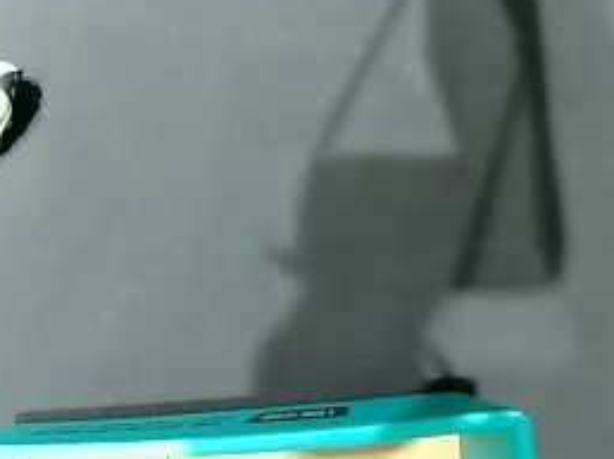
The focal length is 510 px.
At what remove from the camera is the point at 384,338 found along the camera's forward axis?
0.341 m

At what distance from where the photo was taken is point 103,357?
1.186 ft

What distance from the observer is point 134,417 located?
347mm

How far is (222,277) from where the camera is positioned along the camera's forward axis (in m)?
0.366

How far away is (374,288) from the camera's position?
0.351 meters

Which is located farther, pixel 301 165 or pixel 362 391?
pixel 301 165

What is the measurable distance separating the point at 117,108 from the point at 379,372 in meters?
0.315

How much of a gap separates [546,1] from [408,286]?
0.307 metres

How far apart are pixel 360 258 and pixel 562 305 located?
0.154m

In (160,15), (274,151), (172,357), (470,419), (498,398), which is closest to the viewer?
(470,419)

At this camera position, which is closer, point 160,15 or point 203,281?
point 203,281

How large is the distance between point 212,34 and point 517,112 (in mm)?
270

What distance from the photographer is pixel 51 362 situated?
367 mm

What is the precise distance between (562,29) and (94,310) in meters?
0.461

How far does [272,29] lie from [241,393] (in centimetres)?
29.8

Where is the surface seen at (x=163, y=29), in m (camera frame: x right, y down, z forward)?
(-0.143, -0.189, 0.435)

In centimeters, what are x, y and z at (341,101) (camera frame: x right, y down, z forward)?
(2.3, -10.2, 39.3)

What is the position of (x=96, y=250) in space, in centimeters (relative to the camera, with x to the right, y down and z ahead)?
(-17.2, 0.8, 38.5)

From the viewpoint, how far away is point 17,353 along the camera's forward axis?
373 mm

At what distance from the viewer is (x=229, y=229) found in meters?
0.375

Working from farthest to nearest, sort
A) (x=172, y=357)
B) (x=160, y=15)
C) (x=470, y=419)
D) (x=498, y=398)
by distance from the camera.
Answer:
1. (x=160, y=15)
2. (x=172, y=357)
3. (x=498, y=398)
4. (x=470, y=419)

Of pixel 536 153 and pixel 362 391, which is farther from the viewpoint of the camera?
pixel 536 153

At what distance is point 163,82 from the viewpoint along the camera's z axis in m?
0.418
